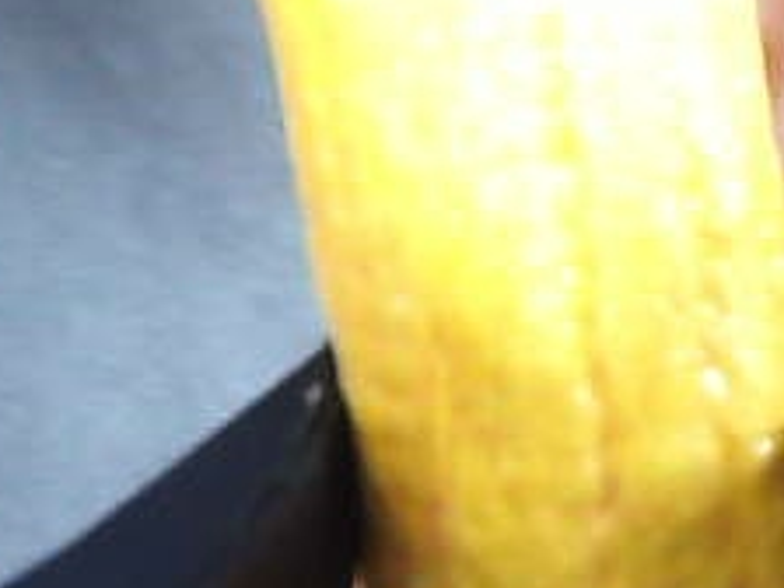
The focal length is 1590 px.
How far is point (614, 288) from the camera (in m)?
0.104
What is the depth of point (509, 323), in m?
0.104
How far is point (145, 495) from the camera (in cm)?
9.7
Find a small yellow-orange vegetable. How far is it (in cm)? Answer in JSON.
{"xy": [512, 246], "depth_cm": 10.3}
